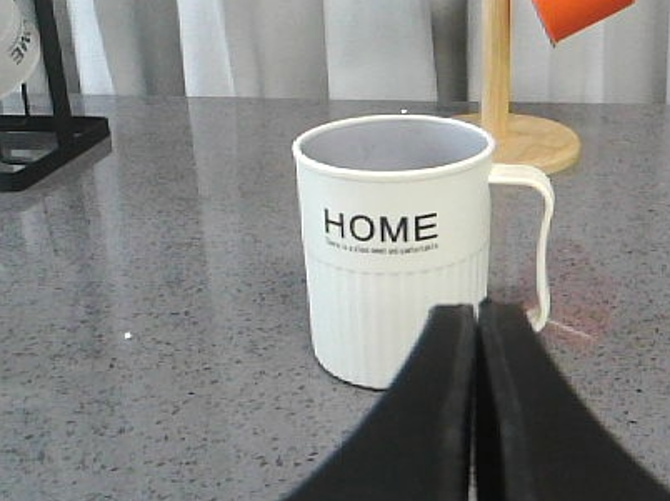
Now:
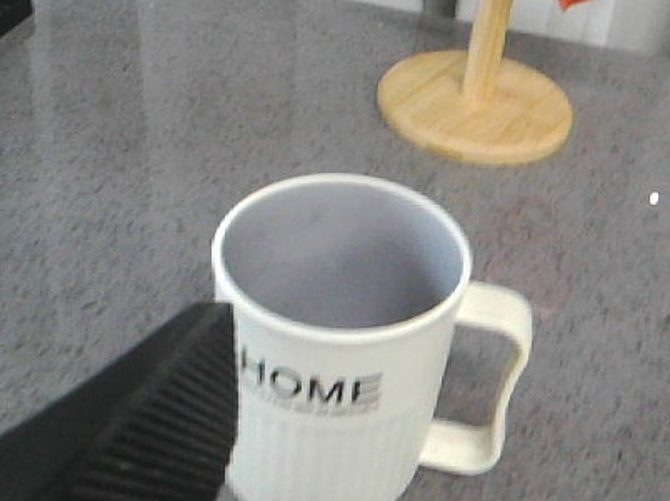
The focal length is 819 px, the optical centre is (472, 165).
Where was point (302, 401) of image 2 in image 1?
[377, 242]
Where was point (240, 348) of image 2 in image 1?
[323, 210]
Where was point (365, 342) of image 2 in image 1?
[419, 175]
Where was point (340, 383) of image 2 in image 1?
[404, 219]
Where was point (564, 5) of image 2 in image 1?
[554, 42]
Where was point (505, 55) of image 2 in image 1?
[515, 117]
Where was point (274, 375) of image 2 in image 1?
[352, 223]
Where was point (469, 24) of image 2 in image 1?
[480, 103]
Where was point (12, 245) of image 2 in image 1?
[118, 262]
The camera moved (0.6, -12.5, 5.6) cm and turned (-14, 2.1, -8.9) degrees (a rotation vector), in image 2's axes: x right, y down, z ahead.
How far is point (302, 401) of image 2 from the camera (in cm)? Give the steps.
Match in image 1: (377, 242)
Lens distortion: small
Corrected for the turn = (377, 242) rotated by (14, -2.1, 8.9) degrees = (350, 23)
Shift in y = 23 - 401 = -378 px
Pixels from centre = 23 - 165 = -142 px
Depth = (focal length · move down - pixels from centre · move ahead) / shift = (819 · (-12.5) - (-142) · 5.6) / (-378) = (-10237.5 - (-795.2)) / (-378) = -9442.3 / (-378) = 25.0 cm
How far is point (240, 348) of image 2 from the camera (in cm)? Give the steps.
Match in image 1: (323, 210)
Lens distortion: small
Corrected for the turn = (323, 210) rotated by (14, -2.1, 8.9) degrees = (299, -19)
Shift in y = -19 - 348 = -367 px
Pixels from centre = -19 - 165 = -184 px
Depth = (focal length · move down - pixels from centre · move ahead) / shift = (819 · (-12.5) - (-184) · 5.6) / (-367) = (-10237.5 - (-1030.4)) / (-367) = -9207.1 / (-367) = 25.1 cm
